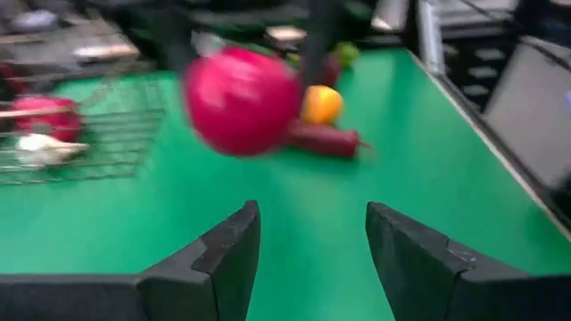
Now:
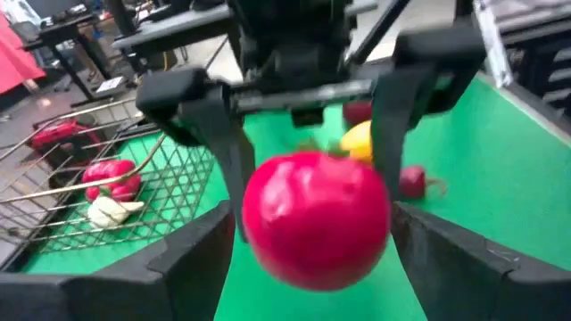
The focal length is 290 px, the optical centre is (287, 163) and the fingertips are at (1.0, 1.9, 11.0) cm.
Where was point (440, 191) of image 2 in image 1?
[369, 154]
